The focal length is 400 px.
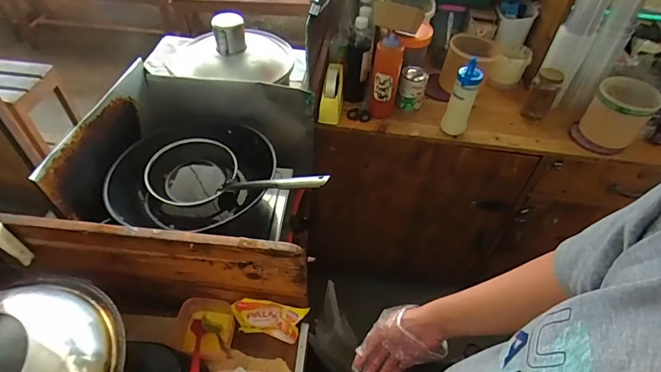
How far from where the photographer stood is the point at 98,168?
0.771m

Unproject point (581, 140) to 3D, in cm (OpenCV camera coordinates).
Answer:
(68.1, -12.4, 108.9)

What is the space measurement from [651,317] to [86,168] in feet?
2.716

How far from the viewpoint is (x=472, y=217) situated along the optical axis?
127.3 centimetres

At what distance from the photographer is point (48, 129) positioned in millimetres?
2095

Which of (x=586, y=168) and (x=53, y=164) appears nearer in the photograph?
(x=53, y=164)

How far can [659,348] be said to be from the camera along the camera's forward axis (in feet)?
0.714

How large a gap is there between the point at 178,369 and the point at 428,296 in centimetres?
102.6

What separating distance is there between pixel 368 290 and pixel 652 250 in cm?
129.7

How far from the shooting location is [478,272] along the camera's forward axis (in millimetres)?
1405

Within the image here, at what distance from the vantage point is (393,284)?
1.490 metres

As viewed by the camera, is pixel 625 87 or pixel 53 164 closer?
pixel 53 164

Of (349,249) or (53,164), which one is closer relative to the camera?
(53,164)

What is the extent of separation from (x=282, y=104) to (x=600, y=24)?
2.732ft

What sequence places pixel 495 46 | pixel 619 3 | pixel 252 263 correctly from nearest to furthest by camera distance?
pixel 252 263 → pixel 619 3 → pixel 495 46

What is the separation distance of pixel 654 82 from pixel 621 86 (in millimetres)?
154

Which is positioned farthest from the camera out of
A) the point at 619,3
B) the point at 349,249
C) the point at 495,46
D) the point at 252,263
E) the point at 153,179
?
the point at 349,249

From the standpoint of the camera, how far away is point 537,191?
1.155 metres

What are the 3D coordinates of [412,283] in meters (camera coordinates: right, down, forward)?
(0.303, 0.361, 1.485)

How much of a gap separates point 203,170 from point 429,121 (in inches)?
24.90

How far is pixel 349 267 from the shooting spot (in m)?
1.478

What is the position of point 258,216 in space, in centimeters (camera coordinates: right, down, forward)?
(-17.7, 7.6, 98.3)

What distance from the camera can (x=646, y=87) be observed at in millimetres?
1049
